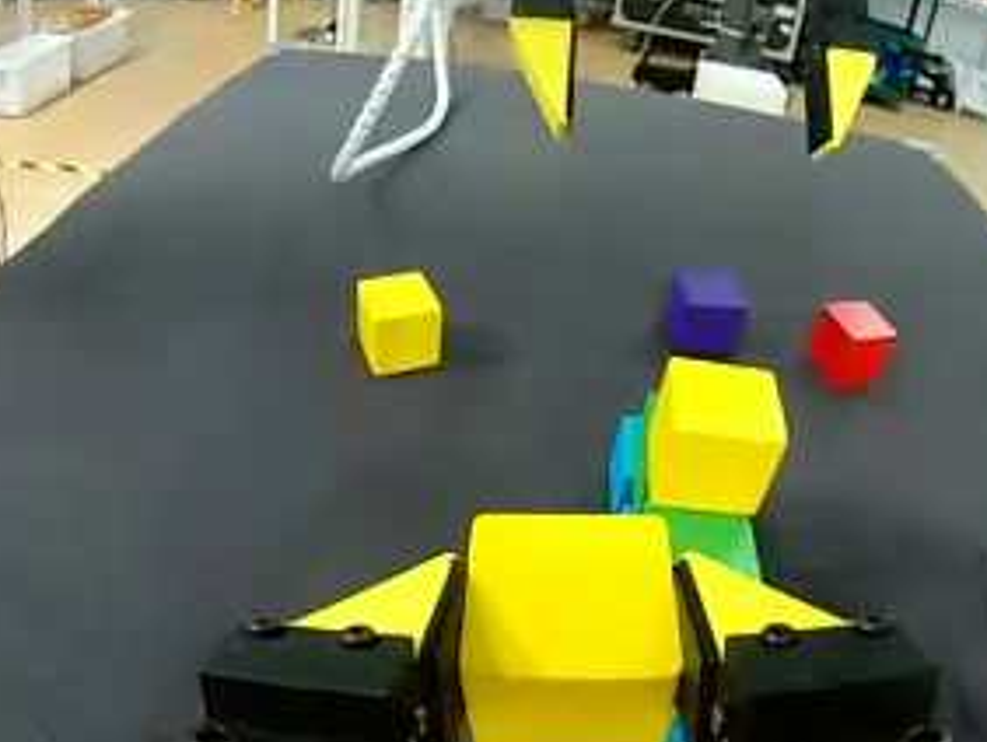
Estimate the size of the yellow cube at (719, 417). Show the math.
Physical size ≈ 3.9 cm
Edge pixels: (710, 508), (725, 365)
Size in the image = √((725 − 710)² + (508 − 365)²) = 144 px
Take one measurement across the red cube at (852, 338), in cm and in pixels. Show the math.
Physical size ≈ 4.3 cm
Edge pixels: (852, 302), (852, 390)
Size in the image = 390 − 302 = 88 px
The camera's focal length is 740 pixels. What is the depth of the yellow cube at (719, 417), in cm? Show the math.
Depth = focal length × physical size / size in the image = 740 × 3.9 / 144 = 20.0 cm
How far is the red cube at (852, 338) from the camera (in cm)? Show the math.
Depth = focal length × physical size / size in the image = 740 × 4.3 / 88 = 36.2 cm
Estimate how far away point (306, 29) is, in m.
3.29
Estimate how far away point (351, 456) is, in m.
0.27
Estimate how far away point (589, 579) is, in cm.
9.7
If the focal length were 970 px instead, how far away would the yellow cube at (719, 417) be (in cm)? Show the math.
Depth = focal length × physical size / size in the image = 970 × 3.9 / 144 = 26.3 cm
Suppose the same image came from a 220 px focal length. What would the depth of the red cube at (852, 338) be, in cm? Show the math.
Depth = focal length × physical size / size in the image = 220 × 4.3 / 88 = 10.8 cm
